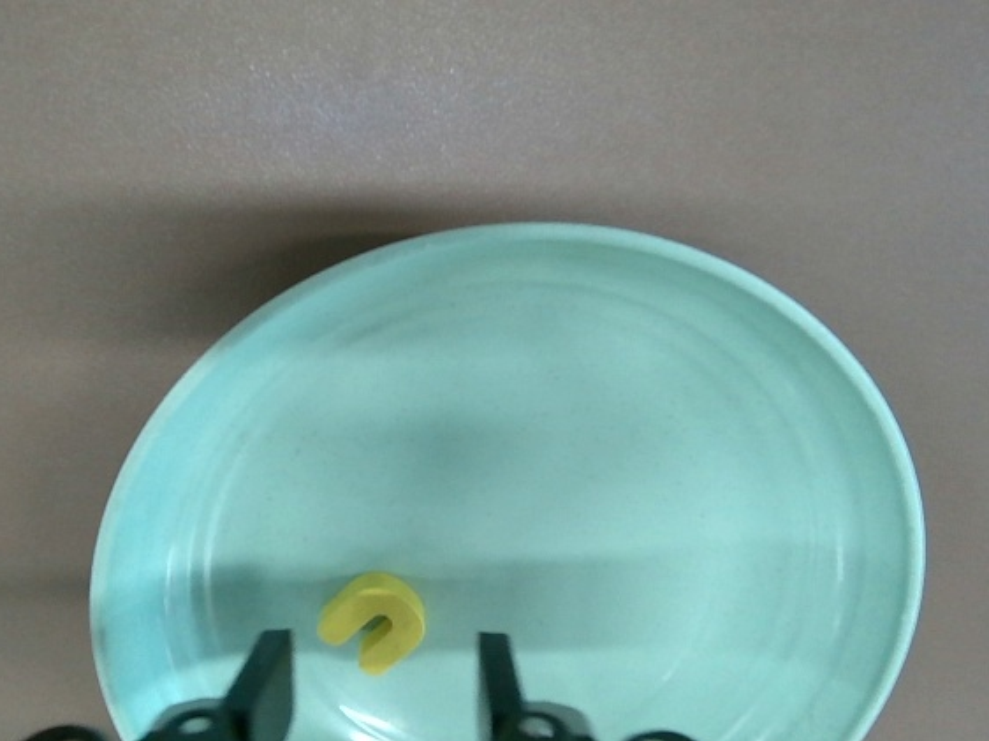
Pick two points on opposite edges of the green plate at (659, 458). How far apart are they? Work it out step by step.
Physical size ≈ 18.8 cm
Edges: (93, 566), (919, 498)
Size in pixels = √((919 - 93)² + (566 - 498)²) = 829 px
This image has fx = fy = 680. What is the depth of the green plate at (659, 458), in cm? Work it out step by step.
Distance = focal length · physical size / size in pixels = 680 · 18.8 / 829 = 15.4 cm
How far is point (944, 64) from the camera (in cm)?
14.8
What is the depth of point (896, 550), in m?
0.163
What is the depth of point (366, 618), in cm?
17.4
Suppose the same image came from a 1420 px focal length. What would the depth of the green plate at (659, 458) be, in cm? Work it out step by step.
Distance = focal length · physical size / size in pixels = 1420 · 18.8 / 829 = 32.2 cm
